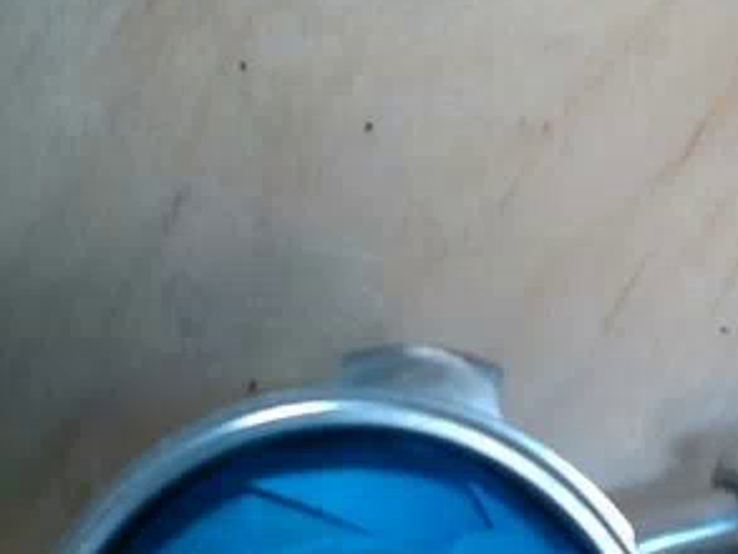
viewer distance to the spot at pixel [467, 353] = 15.1 cm.
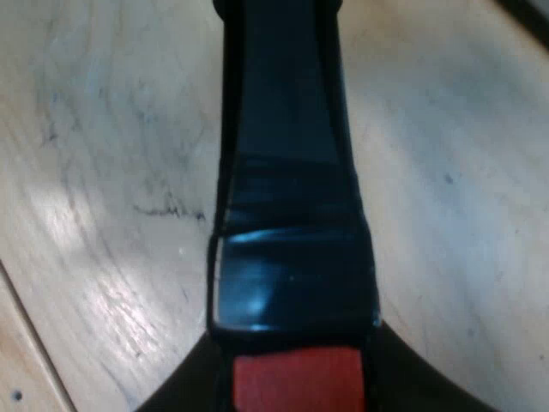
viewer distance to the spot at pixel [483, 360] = 19.8 cm.
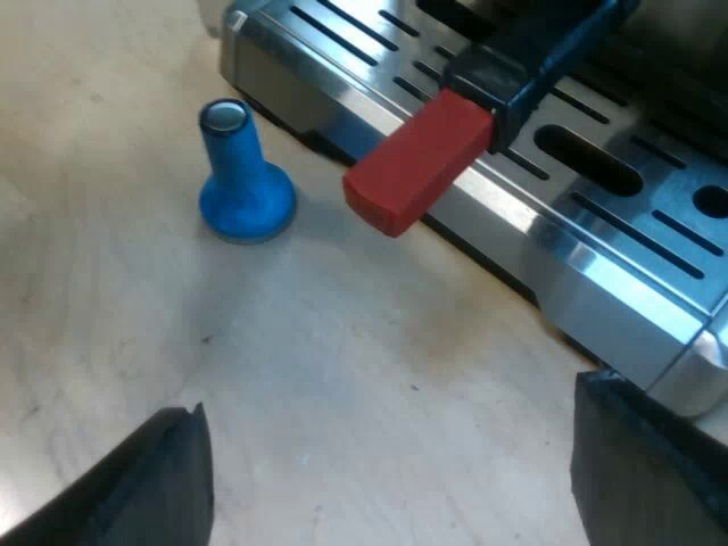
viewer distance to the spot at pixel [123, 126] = 41.8 cm.
